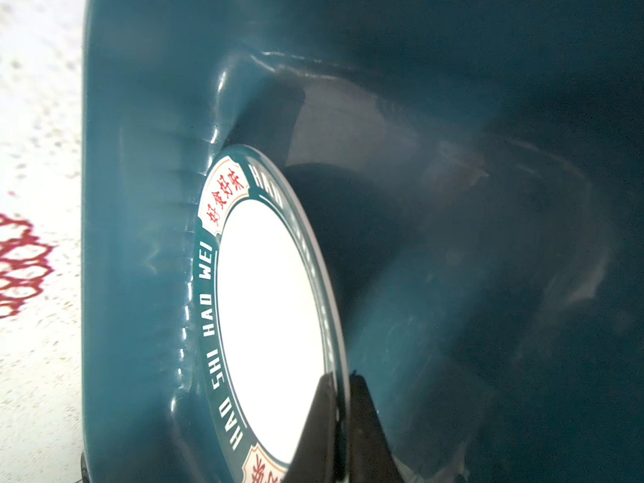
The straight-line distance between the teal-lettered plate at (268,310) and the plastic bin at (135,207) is 0.103 m.
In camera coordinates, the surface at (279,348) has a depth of 0.159 m.
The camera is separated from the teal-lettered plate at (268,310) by 0.164 m.
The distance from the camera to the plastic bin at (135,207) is 0.179 m.
